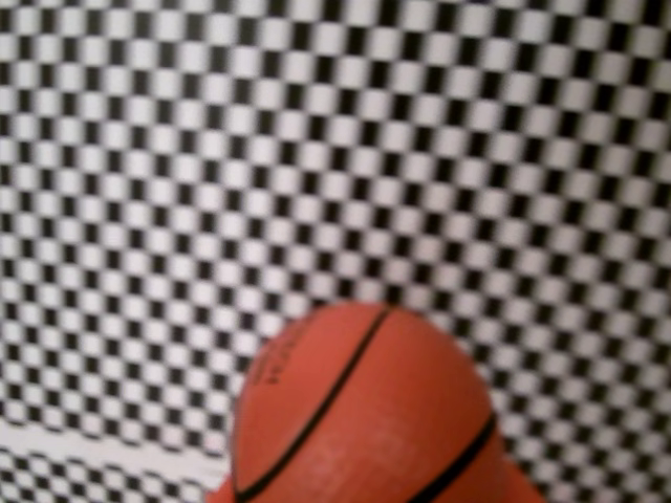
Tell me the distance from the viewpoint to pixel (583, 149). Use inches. 3 in
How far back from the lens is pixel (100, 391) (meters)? 0.11 m
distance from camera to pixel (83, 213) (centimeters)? 10 cm
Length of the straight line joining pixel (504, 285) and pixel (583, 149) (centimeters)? 4 cm
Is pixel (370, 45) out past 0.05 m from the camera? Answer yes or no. Yes
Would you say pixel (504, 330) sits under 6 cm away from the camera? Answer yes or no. No
